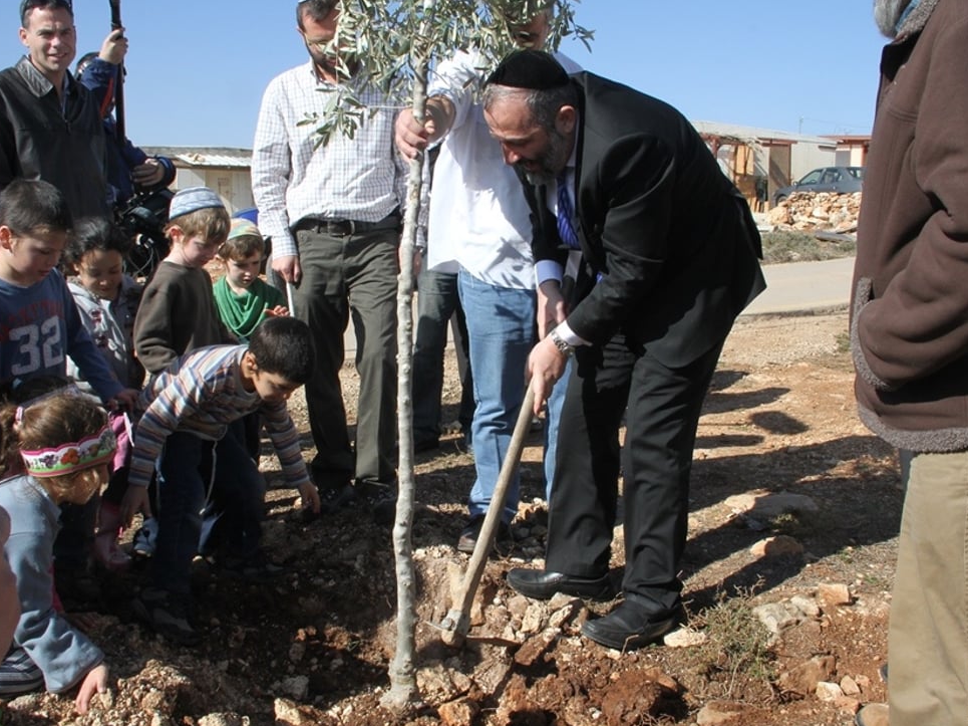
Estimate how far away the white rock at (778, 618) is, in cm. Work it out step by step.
Opposite edges: (759, 605), (781, 634)
Physical size ≈ 12.7 cm
Size in the image = √((781 − 759)² + (634 − 605)²) = 36 px
Focal length ≈ 990 px
Distance = focal length × physical size ÷ size in the image = 990 × 12.7 ÷ 36 = 349.2 cm
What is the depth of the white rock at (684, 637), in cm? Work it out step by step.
Opposite edges: (663, 637), (707, 637)
Physical size ≈ 15.0 cm
Size in the image = 707 − 663 = 44 px
Distance = focal length × physical size ÷ size in the image = 990 × 15.0 ÷ 44 = 337.5 cm
